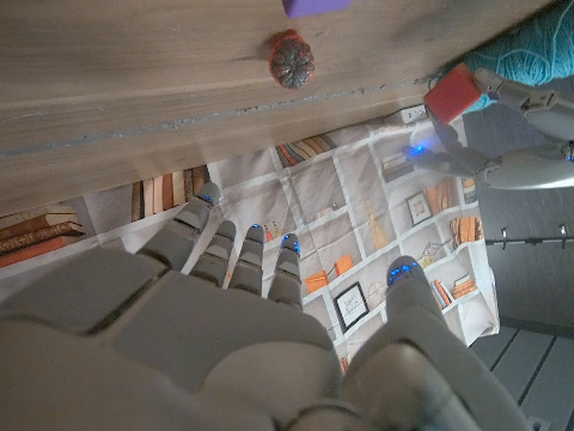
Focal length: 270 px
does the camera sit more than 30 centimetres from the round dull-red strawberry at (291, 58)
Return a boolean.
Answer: false
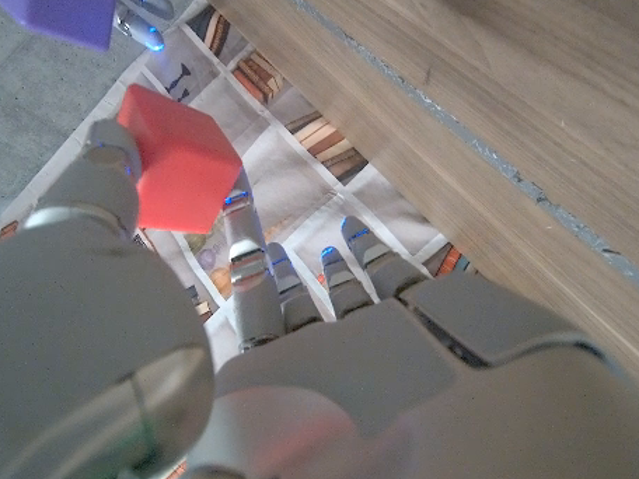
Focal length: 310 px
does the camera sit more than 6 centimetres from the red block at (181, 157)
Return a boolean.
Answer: true
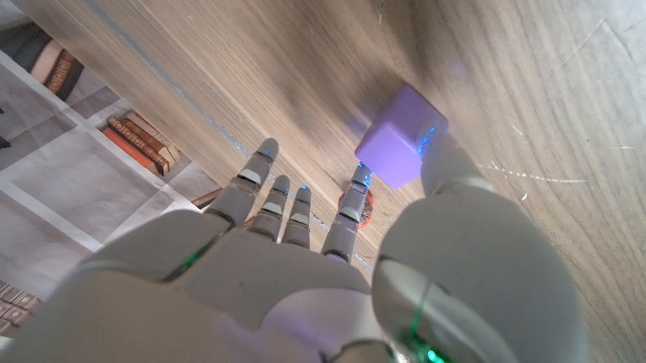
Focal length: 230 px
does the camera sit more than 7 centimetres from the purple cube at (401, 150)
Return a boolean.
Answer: true
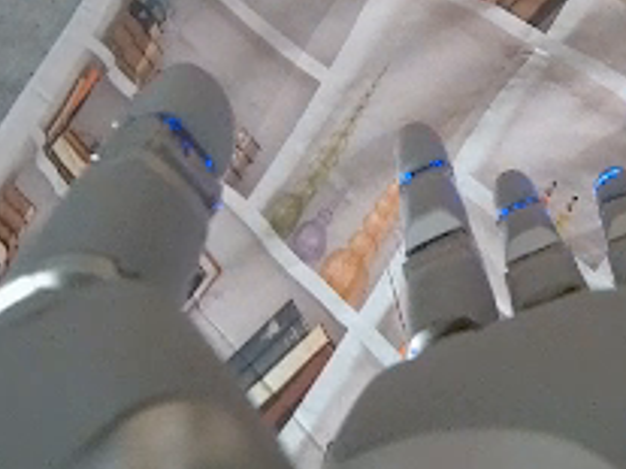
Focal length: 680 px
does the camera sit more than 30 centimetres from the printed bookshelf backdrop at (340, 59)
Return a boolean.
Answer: true
